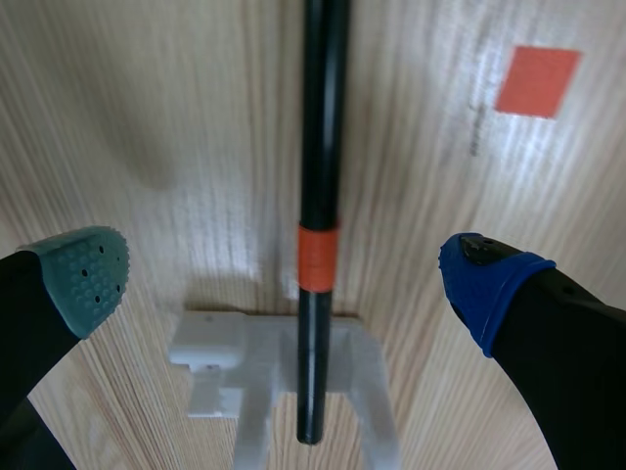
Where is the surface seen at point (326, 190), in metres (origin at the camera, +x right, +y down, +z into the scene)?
(0.002, -0.011, 0.103)

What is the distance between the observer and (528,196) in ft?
0.430

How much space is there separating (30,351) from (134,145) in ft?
0.218

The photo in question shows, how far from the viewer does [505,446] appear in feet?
0.759

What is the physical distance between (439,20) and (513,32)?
2.1cm

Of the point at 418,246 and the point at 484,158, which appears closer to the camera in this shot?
the point at 484,158

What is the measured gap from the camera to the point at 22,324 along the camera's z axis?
0.076 meters

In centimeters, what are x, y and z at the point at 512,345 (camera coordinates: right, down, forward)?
(4.3, 2.5, 8.4)

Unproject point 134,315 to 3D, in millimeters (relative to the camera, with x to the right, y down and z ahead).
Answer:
(-80, 36, 164)

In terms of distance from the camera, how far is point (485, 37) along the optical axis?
103mm

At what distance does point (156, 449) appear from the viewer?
0.234 metres

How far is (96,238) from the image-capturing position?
0.315 ft

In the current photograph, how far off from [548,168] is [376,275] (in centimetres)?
7.1

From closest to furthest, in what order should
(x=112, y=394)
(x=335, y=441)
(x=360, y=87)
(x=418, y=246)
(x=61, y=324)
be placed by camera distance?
(x=61, y=324) < (x=360, y=87) < (x=418, y=246) < (x=112, y=394) < (x=335, y=441)

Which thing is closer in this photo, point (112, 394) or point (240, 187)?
point (240, 187)

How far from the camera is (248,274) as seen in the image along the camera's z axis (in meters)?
0.151

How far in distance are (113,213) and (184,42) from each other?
0.066m

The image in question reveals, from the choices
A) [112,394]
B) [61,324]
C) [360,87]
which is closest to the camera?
[61,324]

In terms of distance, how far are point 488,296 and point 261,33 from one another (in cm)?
8.8

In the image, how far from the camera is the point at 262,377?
5.69 inches

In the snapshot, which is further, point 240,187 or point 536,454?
point 536,454

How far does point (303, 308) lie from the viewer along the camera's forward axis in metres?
0.122

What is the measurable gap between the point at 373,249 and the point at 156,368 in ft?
0.406
